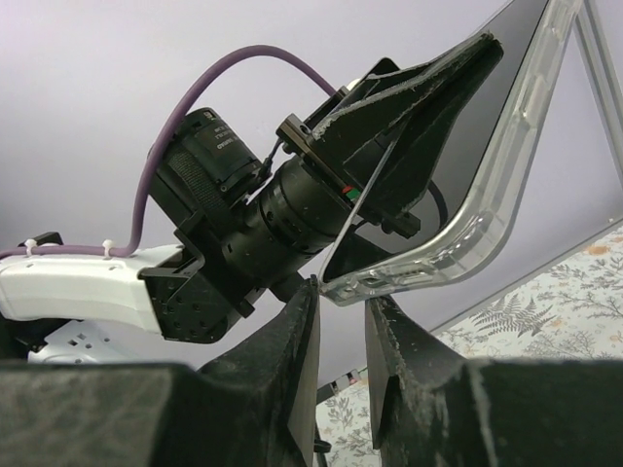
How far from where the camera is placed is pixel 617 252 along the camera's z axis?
1.973 ft

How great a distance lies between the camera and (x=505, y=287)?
76.5 centimetres

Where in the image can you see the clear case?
[498, 185]

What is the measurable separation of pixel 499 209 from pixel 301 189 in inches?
5.97

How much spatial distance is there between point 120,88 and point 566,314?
0.703m

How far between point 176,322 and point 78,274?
3.91 inches

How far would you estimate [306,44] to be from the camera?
25.78 inches

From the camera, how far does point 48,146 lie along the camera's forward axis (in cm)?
63.7

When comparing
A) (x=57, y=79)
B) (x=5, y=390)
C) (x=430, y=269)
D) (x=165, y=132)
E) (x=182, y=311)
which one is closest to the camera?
(x=5, y=390)

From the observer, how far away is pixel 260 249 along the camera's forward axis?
266mm

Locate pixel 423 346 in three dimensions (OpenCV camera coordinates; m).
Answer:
(0.023, 0.023, 0.085)

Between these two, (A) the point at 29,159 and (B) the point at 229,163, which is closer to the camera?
(B) the point at 229,163

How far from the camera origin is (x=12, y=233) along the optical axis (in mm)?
651

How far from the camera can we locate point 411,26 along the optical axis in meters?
0.668

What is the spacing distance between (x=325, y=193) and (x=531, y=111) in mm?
130

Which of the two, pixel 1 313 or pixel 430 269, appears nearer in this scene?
pixel 430 269

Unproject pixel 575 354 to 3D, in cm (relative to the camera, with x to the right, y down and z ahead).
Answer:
(30.8, 14.1, 46.2)

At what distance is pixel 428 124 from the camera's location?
0.172 m
